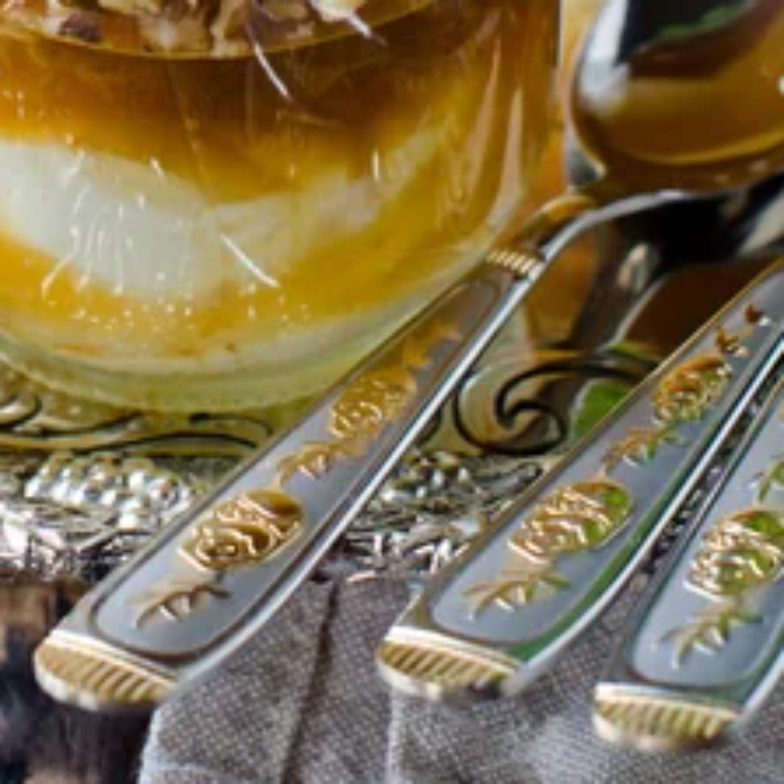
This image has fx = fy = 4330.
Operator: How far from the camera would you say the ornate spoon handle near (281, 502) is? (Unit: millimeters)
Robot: about 418 mm
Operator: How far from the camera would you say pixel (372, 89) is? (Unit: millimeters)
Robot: about 430 mm
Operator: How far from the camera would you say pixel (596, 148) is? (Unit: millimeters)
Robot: about 482 mm
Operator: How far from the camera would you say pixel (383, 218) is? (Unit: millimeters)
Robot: about 441 mm
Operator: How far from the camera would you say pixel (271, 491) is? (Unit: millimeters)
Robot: about 419 mm
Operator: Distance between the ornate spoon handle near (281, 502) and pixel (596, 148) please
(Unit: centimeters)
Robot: about 8.0 cm
